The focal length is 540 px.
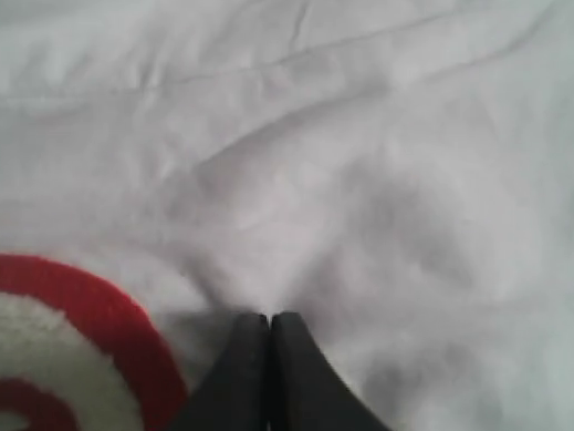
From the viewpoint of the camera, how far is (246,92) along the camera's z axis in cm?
12.1

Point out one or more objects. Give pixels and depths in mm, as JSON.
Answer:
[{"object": "cloth", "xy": [410, 125], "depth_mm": 125}, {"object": "red letter", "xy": [14, 399], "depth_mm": 117}]

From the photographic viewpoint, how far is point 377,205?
12.6cm

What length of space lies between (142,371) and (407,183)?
0.073 meters

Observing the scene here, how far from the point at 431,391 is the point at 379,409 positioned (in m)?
0.013

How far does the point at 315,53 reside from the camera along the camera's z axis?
121 millimetres

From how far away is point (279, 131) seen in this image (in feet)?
0.399

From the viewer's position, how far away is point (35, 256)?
118 mm

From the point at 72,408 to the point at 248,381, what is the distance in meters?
0.054

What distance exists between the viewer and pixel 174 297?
0.122 meters

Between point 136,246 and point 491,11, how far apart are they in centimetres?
9.6

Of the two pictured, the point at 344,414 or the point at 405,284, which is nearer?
the point at 344,414

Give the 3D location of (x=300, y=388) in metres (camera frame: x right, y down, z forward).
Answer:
(0.002, 0.027, 0.086)

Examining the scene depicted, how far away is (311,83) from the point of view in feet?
0.400

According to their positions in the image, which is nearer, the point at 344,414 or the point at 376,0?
the point at 344,414

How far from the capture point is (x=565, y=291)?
0.440 ft

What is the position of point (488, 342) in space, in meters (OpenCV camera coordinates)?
(0.047, 0.030, 0.131)

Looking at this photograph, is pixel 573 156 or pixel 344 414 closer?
pixel 344 414
